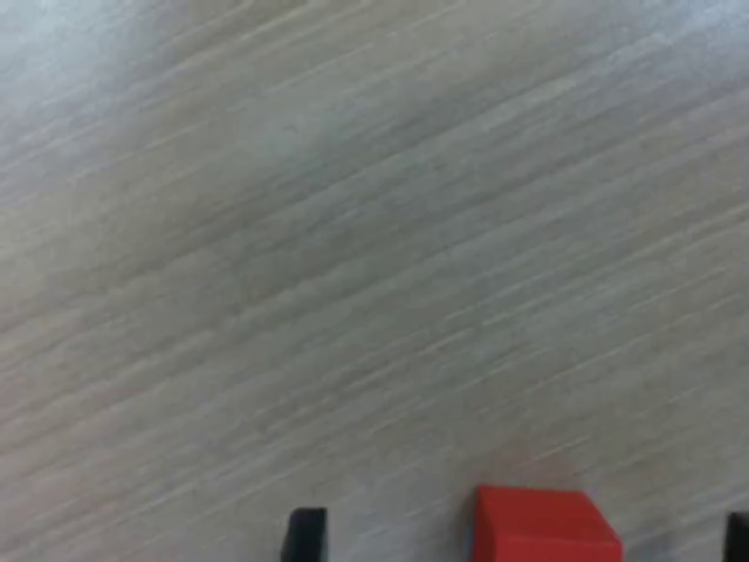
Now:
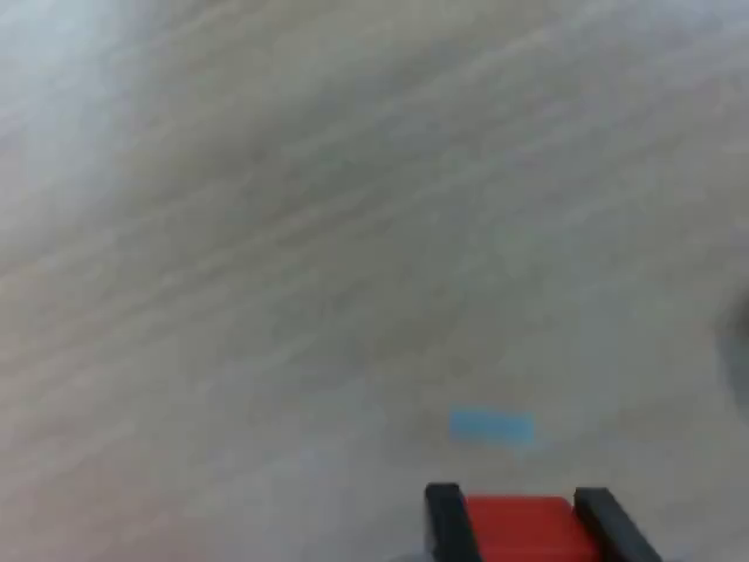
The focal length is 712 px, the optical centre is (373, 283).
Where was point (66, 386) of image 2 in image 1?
[22, 486]
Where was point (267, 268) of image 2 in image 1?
[254, 352]
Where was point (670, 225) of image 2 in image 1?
[716, 305]
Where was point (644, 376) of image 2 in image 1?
[688, 477]
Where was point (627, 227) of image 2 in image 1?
[668, 307]
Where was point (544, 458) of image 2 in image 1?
out of view
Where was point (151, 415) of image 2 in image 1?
[119, 519]
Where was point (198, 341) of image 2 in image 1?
[174, 435]
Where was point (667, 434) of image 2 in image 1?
[714, 544]
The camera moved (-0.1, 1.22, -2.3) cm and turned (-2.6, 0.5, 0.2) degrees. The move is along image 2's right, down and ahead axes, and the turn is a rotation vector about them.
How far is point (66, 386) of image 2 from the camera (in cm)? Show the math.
Match in image 1: (22, 486)
Lens distortion: small
Without the rotation = (22, 486) rotated by (2.6, -0.5, -0.2) degrees = (19, 453)
Parallax in y = 453 − 386 = 67 px
Pixels from centre = 453 − 283 = 170 px
Depth = (focal length × move down − pixels from centre × move ahead) ÷ parallax = (712 × 1.22 − 170 × (-2.3)) ÷ 67 = (868.64 − (-391)) ÷ 67 = 1259.64 ÷ 67 = 18.8 cm
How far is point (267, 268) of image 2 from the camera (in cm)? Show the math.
Match in image 1: (254, 352)
Lens distortion: small
Without the rotation = (254, 352) rotated by (2.6, -0.5, -0.2) degrees = (248, 320)
Parallax in y = 320 − 268 = 52 px
Pixels from centre = 320 − 283 = 37 px
Depth = (focal length × move down − pixels from centre × move ahead) ÷ parallax = (712 × 1.22 − 37 × (-2.3)) ÷ 52 = (868.64 − (-85.1)) ÷ 52 = 953.74 ÷ 52 = 18.3 cm
